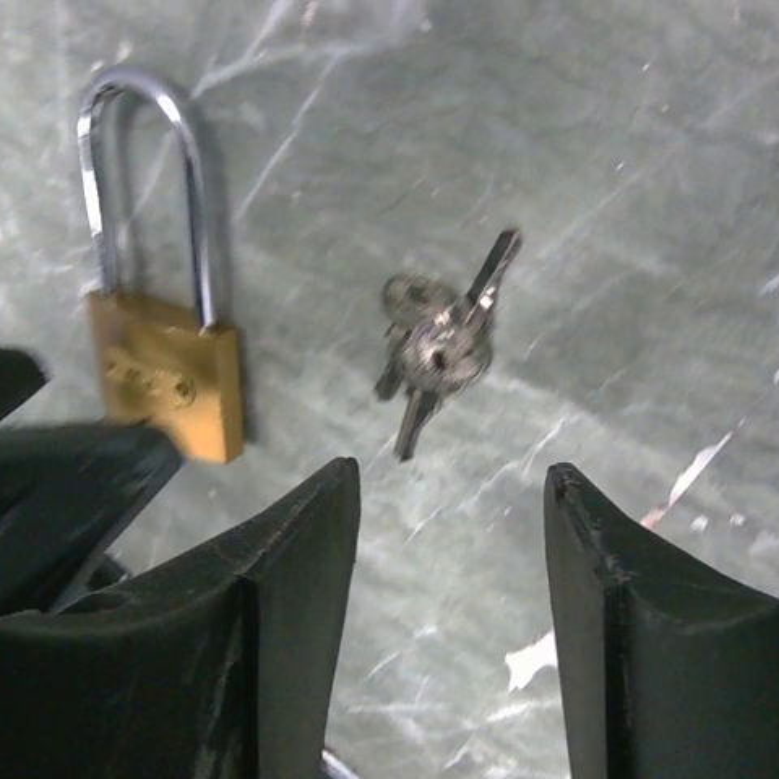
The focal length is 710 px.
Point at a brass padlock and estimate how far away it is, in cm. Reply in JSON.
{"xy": [164, 344], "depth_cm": 21.5}
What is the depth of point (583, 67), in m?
0.143
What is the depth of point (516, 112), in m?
0.153
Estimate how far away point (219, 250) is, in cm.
20.9
